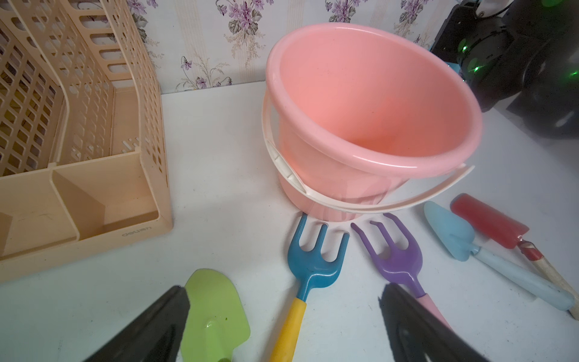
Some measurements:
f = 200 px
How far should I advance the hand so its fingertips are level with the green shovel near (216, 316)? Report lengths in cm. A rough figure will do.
8 cm
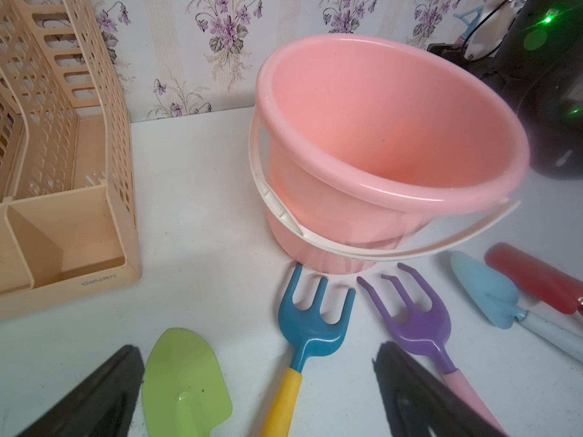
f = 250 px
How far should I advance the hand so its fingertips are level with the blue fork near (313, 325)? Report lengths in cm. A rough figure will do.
12 cm
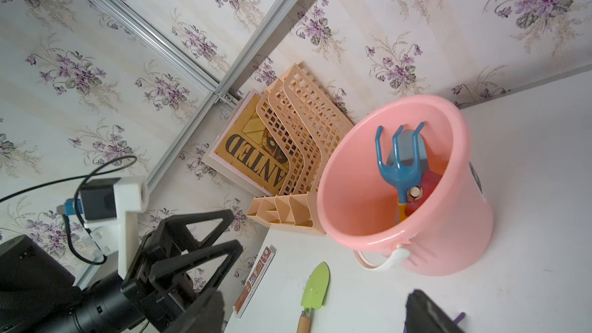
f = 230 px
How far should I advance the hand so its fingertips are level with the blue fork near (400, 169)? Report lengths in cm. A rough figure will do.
26 cm
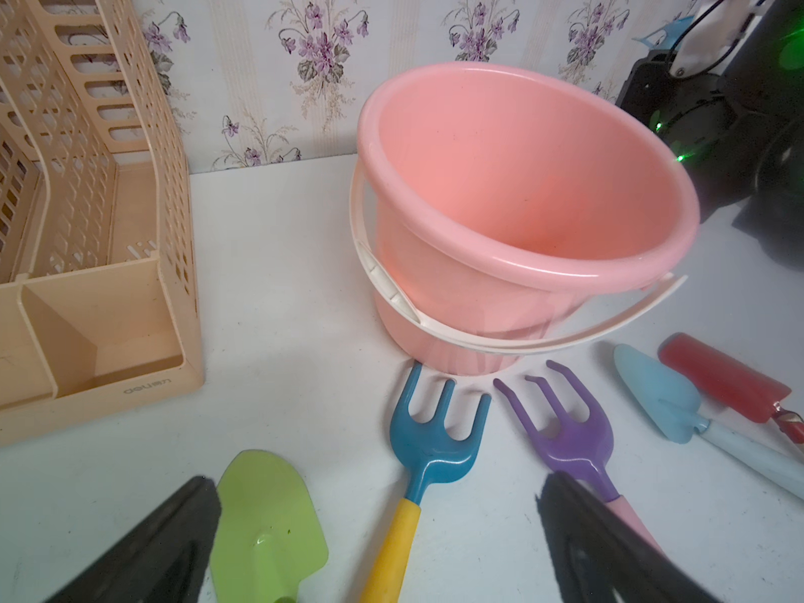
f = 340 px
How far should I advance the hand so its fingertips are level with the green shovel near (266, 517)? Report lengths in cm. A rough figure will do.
8 cm
